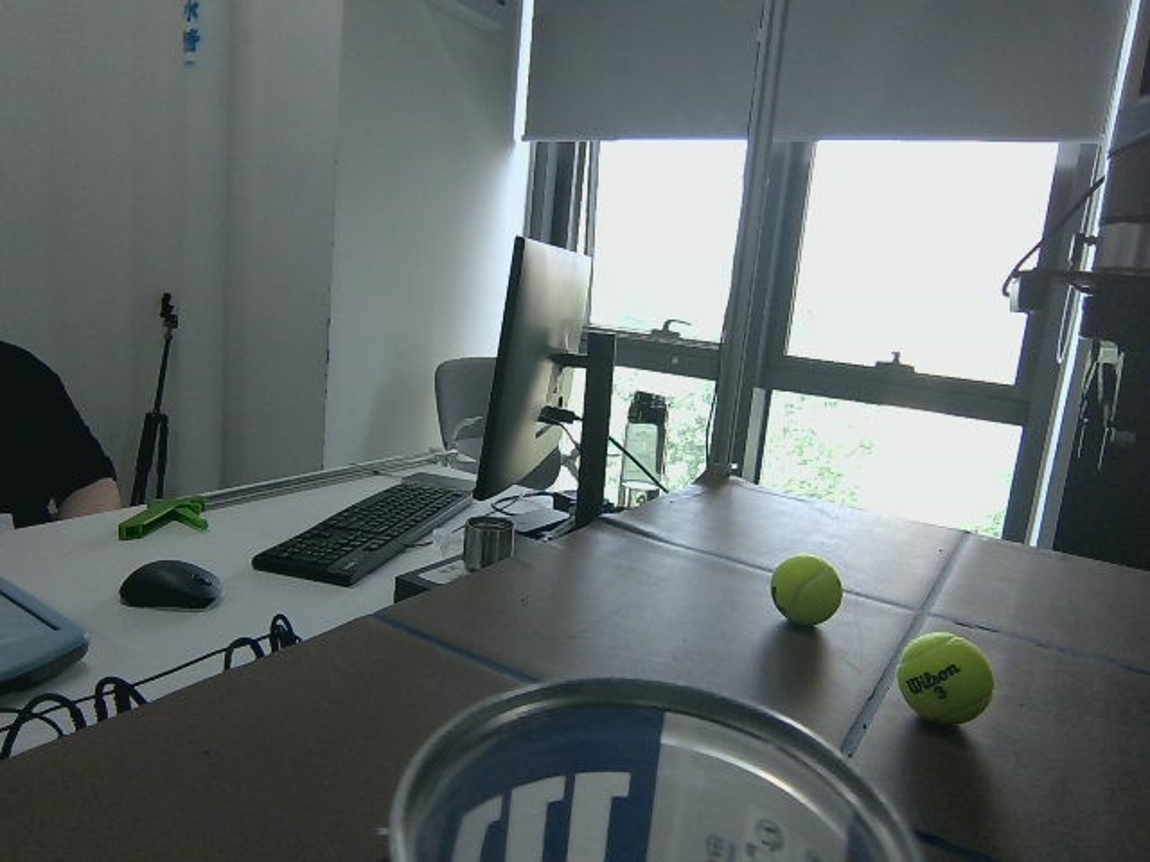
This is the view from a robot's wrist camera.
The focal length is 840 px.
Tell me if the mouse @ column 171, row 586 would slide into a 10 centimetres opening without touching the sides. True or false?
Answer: true
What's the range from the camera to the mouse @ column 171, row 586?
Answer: 95.0 centimetres from the camera.
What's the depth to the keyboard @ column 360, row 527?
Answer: 123.0 centimetres from the camera.
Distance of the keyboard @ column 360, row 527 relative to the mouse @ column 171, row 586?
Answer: I'd say 31.6 centimetres.
